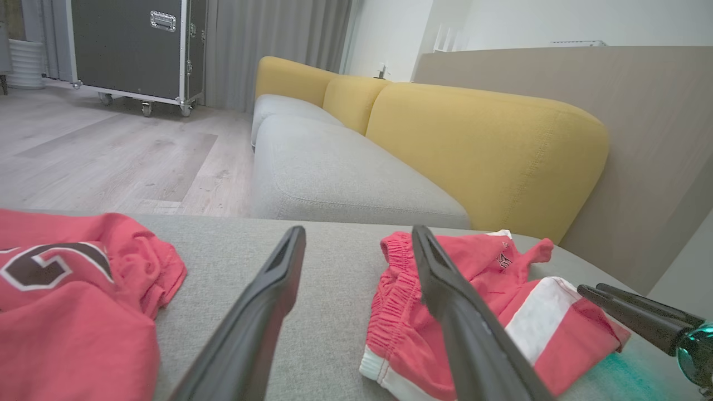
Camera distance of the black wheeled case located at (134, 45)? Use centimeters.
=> In this image, the depth of the black wheeled case located at (134, 45) is roughly 180.3 cm.
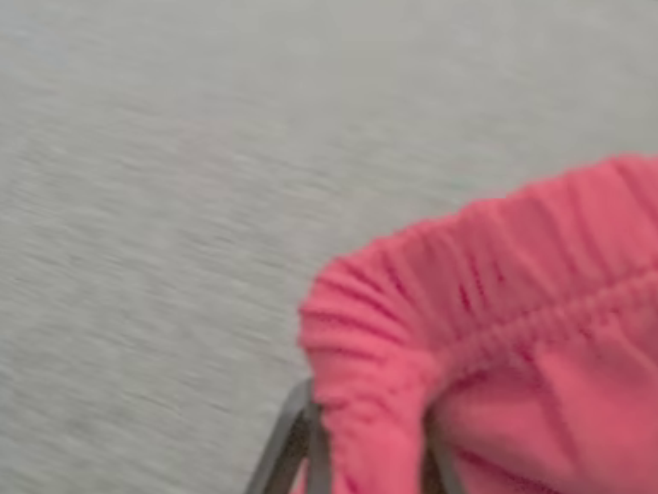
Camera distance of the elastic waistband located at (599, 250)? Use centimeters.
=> In this image, the depth of the elastic waistband located at (599, 250) is roughly 11.3 cm.
